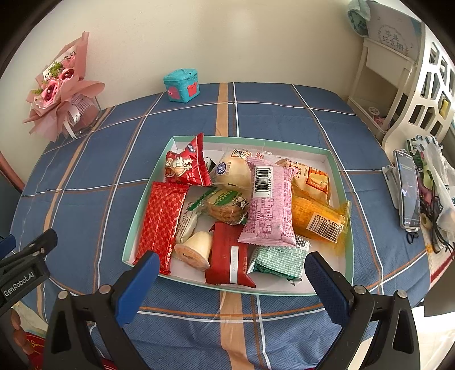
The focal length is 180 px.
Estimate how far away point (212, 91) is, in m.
0.447
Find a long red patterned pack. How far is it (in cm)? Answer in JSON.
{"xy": [161, 222], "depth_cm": 20.8}
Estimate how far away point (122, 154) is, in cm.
32.5
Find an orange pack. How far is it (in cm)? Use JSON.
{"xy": [318, 218], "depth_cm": 18.5}
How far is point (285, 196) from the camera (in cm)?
17.8
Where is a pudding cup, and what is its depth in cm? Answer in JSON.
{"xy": [195, 250], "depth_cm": 17.8}
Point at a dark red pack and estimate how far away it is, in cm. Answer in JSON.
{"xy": [229, 259], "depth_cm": 18.7}
